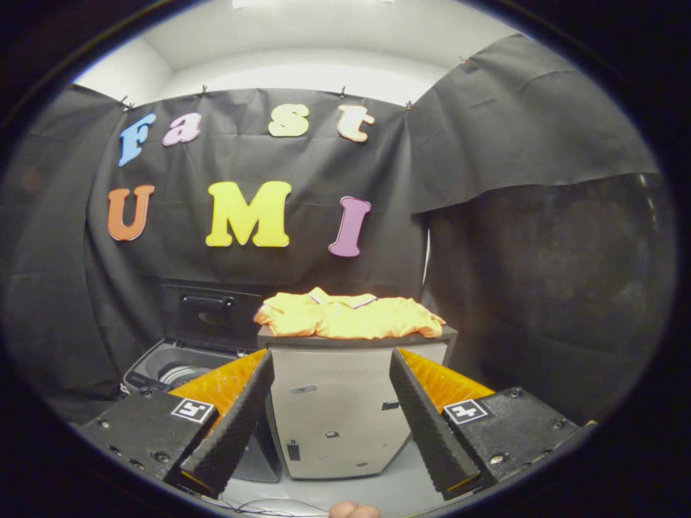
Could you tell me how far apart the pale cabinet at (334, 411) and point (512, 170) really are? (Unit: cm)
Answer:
Around 81.8cm.
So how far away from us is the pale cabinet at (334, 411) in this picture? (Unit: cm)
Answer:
The pale cabinet at (334, 411) sits about 38.4cm away.
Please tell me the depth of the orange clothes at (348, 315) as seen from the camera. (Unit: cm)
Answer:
The orange clothes at (348, 315) sits about 45.9cm away.
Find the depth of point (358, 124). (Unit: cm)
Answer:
It's roughly 95.8cm from the lens.
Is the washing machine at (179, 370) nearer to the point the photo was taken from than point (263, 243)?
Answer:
yes
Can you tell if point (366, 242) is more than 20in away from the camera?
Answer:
yes
